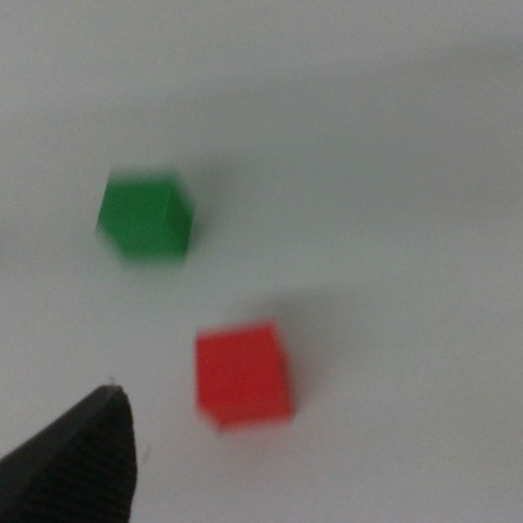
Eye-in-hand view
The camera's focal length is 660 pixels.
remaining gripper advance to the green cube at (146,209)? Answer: 0.348 meters
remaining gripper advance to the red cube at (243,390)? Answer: 0.235 meters
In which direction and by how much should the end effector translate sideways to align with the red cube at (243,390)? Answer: 0.039 meters to the left
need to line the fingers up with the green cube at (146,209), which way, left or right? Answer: left
